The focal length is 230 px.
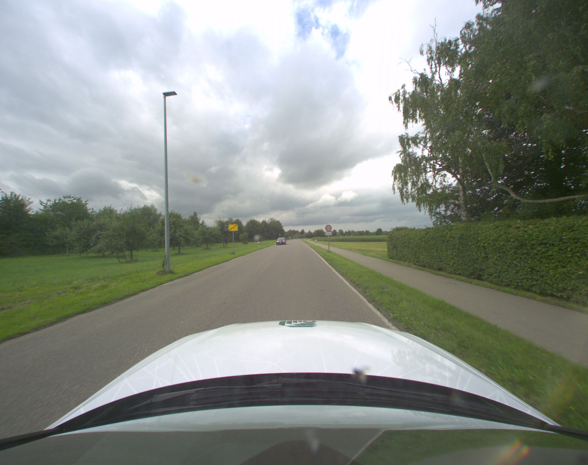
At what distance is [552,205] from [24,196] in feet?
206

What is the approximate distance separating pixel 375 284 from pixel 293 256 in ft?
32.7

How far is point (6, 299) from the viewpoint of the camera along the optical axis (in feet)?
22.3

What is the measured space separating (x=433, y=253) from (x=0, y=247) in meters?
54.5

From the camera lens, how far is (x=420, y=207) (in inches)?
664

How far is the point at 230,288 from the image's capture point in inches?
268

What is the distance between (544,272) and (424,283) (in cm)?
333

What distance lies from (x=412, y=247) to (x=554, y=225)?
7.80 m

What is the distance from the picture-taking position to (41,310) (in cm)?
545

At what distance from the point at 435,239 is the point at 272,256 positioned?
35.3 feet

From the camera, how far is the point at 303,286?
687 cm

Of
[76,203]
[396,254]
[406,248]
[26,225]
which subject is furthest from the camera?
[76,203]

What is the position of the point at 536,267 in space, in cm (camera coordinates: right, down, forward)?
(734, 103, 690)

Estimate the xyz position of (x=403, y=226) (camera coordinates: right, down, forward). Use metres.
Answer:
(8.53, -0.43, 17.72)

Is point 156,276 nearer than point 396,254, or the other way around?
point 156,276

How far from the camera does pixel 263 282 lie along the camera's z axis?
7584mm

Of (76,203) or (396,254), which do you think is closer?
(396,254)

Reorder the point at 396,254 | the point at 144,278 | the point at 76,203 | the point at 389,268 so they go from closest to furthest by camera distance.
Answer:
the point at 144,278 → the point at 389,268 → the point at 396,254 → the point at 76,203

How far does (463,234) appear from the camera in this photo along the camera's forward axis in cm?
1017

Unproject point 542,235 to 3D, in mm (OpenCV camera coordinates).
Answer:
(7416, 95, 6820)

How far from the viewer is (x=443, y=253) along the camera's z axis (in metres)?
11.5

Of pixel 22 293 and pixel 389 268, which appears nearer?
pixel 22 293

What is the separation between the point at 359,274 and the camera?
832cm
